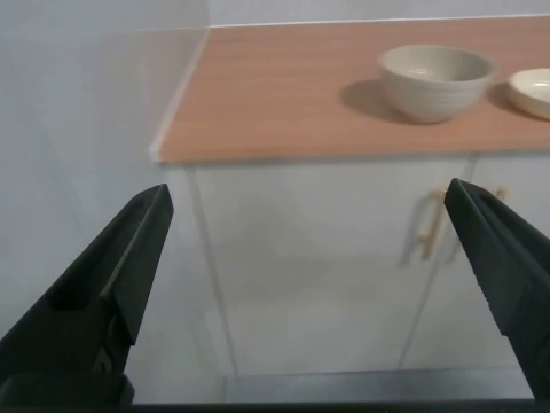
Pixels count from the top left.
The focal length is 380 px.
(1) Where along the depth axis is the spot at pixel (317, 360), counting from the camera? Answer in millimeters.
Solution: Depth: 893mm.
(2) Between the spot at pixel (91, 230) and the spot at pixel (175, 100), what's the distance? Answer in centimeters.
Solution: That's roughly 28.1cm.
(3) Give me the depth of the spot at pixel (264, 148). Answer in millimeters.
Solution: 463mm or so.
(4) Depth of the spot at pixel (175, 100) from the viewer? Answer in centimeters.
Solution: It's 53.6cm away.
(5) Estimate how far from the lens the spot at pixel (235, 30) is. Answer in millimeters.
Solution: Close to 865mm.
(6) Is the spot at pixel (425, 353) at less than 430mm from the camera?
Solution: No.
